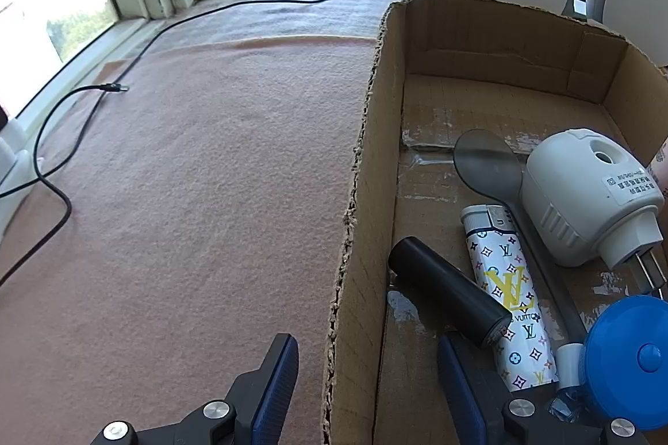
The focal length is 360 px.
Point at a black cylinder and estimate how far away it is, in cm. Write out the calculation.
Position in the image: (448, 290)
Edge pixels: (436, 305), (463, 274)
Size in pixels = √((463 − 436)² + (305 − 274)²) = 41 px
Physical size ≈ 1.5 cm
Depth = focal length × physical size ÷ size in pixels = 360 × 1.5 ÷ 41 = 13.2 cm
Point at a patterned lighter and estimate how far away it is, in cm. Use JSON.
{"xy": [511, 299], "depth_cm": 12.5}
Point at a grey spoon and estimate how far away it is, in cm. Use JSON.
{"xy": [485, 161], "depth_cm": 17.7}
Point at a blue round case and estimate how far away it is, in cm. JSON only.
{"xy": [640, 362], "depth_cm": 8.8}
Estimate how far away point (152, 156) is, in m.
0.202
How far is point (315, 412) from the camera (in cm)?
12.4
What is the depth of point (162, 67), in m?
0.273
